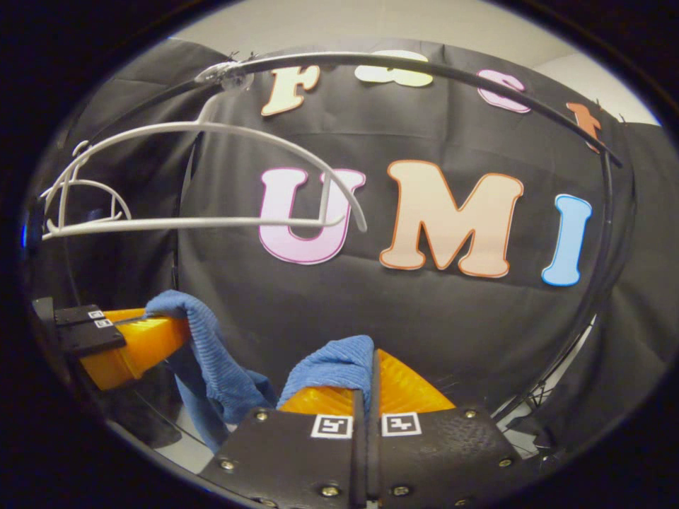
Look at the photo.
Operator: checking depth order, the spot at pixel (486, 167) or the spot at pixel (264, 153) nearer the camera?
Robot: The spot at pixel (486, 167)
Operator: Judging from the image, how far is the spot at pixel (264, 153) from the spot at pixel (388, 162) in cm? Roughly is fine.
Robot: 40cm
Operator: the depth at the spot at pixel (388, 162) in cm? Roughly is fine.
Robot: 53cm
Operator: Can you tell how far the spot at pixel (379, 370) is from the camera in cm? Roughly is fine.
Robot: 11cm
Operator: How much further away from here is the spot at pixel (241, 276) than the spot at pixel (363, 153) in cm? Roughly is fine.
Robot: 11cm
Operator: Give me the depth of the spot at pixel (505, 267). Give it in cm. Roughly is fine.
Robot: 47cm
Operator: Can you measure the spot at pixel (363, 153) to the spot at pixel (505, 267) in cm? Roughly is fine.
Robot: 51cm
